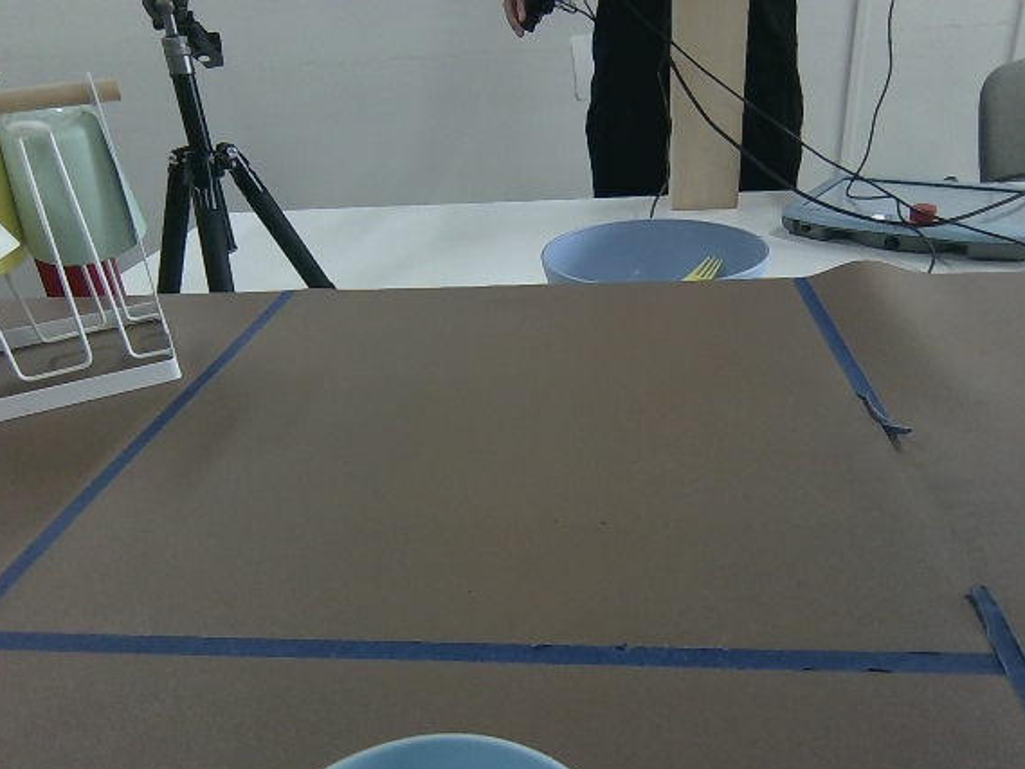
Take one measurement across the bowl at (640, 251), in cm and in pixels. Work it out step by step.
True span ≈ 19.5 cm
Opposite edges: (542, 253), (765, 246)
Span in pixels = √((765 - 542)² + (253 - 246)²) = 223 px
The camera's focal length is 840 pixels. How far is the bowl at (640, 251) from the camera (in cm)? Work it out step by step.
Distance from the camera = focal length × true span / span in pixels = 840 × 19.5 / 223 = 73.5 cm
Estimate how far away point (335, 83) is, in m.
2.308
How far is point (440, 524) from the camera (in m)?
0.382
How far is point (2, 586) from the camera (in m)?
0.361
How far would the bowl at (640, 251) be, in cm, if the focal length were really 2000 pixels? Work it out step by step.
Distance from the camera = focal length × true span / span in pixels = 2000 × 19.5 / 223 = 174.9 cm
